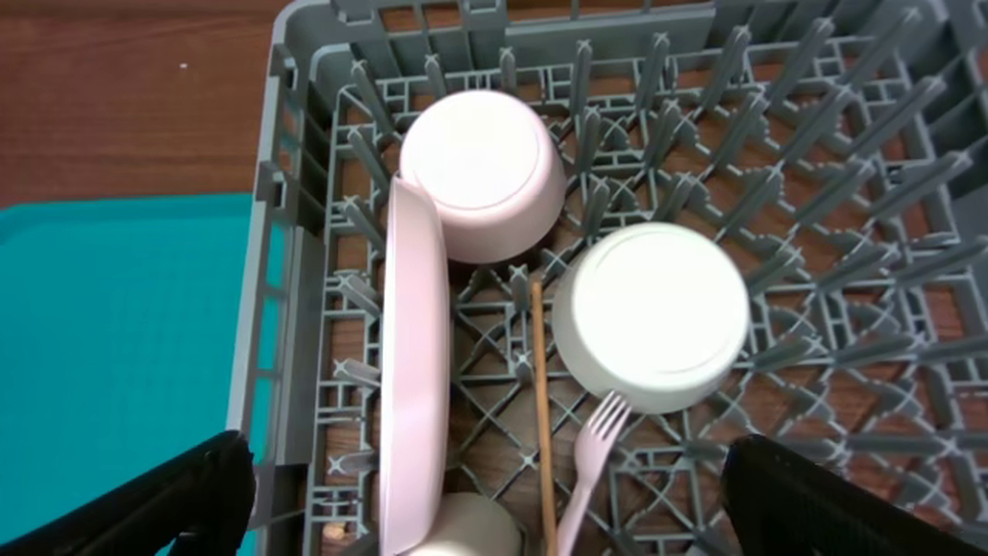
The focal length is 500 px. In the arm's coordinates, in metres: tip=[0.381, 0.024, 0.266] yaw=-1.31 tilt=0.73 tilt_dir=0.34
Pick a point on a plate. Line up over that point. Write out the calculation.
Plate: at (411, 371)
Spot straight below the gripper: (520, 440)
Gap right in the picture ≈ -0.033 m
Gap up in the picture ≈ 0.025 m
Picture right, in the arm's axes = (cos(yaw), sin(yaw)) = (cos(-1.31), sin(-1.31)) = (0.258, -0.966)
Picture up, in the arm's axes = (-sin(yaw), cos(yaw)) = (0.966, 0.258)
Move = gap right · picture right + gap up · picture up = -0.033 · (0.258, -0.966) + 0.025 · (0.966, 0.258) = (0.016, 0.038) m
Goal = tip + move = (0.381, 0.024) + (0.016, 0.038) = (0.397, 0.062) m
Length of the move = √(0.016² + 0.038²) = 0.041 m
Lined up before moving (within 0.02 m)? 0.041 ≥ 0.02, so no
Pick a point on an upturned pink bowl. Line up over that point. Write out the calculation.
Upturned pink bowl: at (480, 170)
Spot straight below the gripper: (520, 440)
Gap right in the picture ≈ -0.021 m
Gap up in the picture ≈ 0.160 m
Picture right, in the arm's axes = (cos(yaw), sin(yaw)) = (cos(-1.31), sin(-1.31)) = (0.258, -0.966)
Picture up, in the arm's axes = (-sin(yaw), cos(yaw)) = (0.966, 0.258)
Move = gap right · picture right + gap up · picture up = -0.021 · (0.258, -0.966) + 0.160 · (0.966, 0.258) = (0.149, 0.062) m
Goal = tip + move = (0.381, 0.024) + (0.149, 0.062) = (0.530, 0.086) m
Length of the move = √(0.149² + 0.062²) = 0.161 m
Lined up before moving (within 0.02 m)? 0.161 ≥ 0.02, so no
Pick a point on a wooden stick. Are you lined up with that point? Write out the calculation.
Wooden stick: at (544, 417)
Spot straight below the gripper: (520, 440)
Gap right in the picture ≈ 0.016 m
Gap up in the picture ≈ 0.013 m
Picture right, in the arm's axes = (cos(yaw), sin(yaw)) = (cos(-1.31), sin(-1.31)) = (0.258, -0.966)
Picture up, in the arm's axes = (-sin(yaw), cos(yaw)) = (0.966, 0.258)
Move = gap right · picture right + gap up · picture up = 0.016 · (0.258, -0.966) + 0.013 · (0.966, 0.258) = (0.017, -0.012) m
Goal = tip + move = (0.381, 0.024) + (0.017, -0.012) = (0.398, 0.012) m
Length of the move = √(0.017² + (-0.012)²) = 0.021 m
Lined up (within 0.02 m)? 0.021 ≥ 0.02, so no
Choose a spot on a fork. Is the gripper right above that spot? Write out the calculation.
Fork: at (587, 462)
Spot straight below the gripper: (520, 440)
Gap right in the picture ≈ 0.038 m
Gap up in the picture ≈ -0.011 m
Picture right, in the arm's axes = (cos(yaw), sin(yaw)) = (cos(-1.31), sin(-1.31)) = (0.258, -0.966)
Picture up, in the arm's axes = (-sin(yaw), cos(yaw)) = (0.966, 0.258)
Move = gap right · picture right + gap up · picture up = 0.038 · (0.258, -0.966) + (-0.011) · (0.966, 0.258) = (-0.001, -0.040) m
Goal = tip + move = (0.381, 0.024) + (-0.001, -0.040) = (0.380, -0.016) m
Length of the move = √((-0.001)² + (-0.040)²) = 0.040 m
Lined up (within 0.02 m)? 0.040 ≥ 0.02, so no
